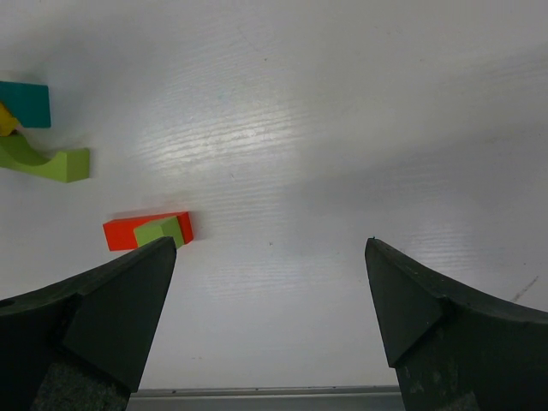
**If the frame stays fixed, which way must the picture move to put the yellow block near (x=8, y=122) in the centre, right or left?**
right

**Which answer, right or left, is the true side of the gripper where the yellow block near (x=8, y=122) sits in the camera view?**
left

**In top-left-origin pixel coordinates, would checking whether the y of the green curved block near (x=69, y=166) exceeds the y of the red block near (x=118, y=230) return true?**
no

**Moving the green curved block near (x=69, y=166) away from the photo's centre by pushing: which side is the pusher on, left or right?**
right

